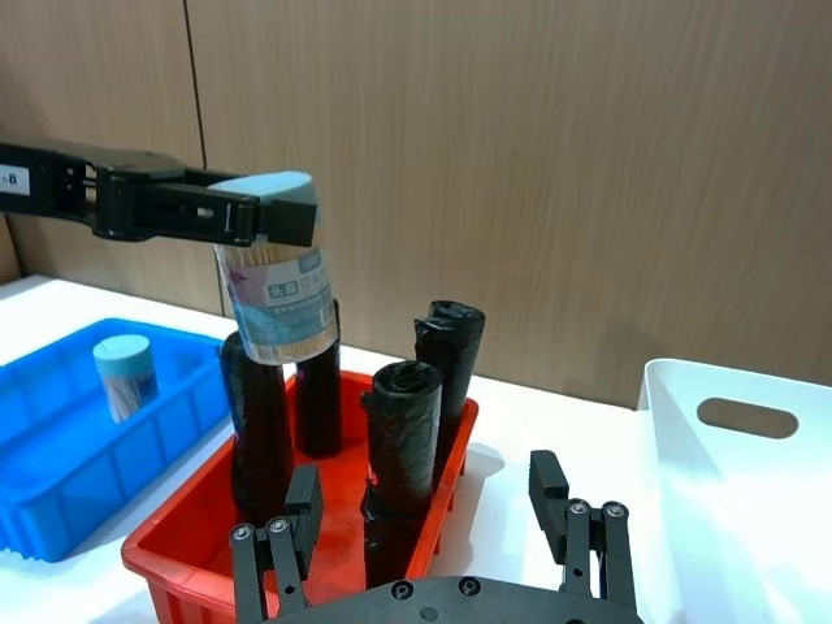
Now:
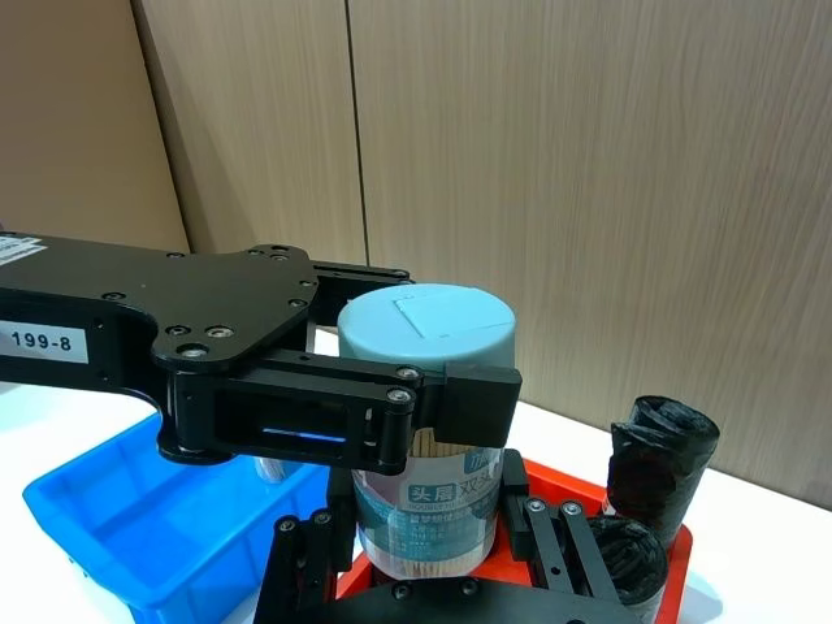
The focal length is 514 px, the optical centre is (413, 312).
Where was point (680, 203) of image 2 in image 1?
[466, 174]
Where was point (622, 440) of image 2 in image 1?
[422, 329]
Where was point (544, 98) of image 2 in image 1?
[362, 90]
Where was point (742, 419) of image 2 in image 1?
[522, 339]
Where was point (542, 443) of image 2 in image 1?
hidden
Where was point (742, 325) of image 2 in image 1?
[515, 266]
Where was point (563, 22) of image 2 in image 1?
[373, 31]
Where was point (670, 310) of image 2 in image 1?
[466, 258]
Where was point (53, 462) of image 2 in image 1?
out of view
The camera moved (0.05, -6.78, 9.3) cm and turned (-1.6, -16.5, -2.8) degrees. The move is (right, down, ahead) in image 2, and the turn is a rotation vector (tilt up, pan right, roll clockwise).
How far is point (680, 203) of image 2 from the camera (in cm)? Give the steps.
Match in image 1: (466, 174)
Lens distortion: small
Corrected for the turn = (466, 174) rotated by (1.6, 16.5, 2.8) degrees = (634, 154)
Parallax in y = 154 − 203 = -49 px
Pixels from centre = 154 − 312 = -158 px
Depth = (focal length × move down − pixels from centre × move ahead) ÷ parallax = (514 × (-6.78) − (-158) × 9.3) ÷ (-49) = (-3484.92 − (-1469.4)) ÷ (-49) = -2015.52 ÷ (-49) = 41.1 cm
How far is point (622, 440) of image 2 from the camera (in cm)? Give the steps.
Match in image 1: (422, 329)
Lens distortion: small
Corrected for the turn = (422, 329) rotated by (1.6, 16.5, 2.8) degrees = (574, 319)
Parallax in y = 319 − 440 = -121 px
Pixels from centre = 319 − 312 = 7 px
Depth = (focal length × move down − pixels from centre × move ahead) ÷ parallax = (514 × (-6.78) − 7 × 9.3) ÷ (-121) = (-3484.92 − 65.1) ÷ (-121) = -3550.02 ÷ (-121) = 29.3 cm
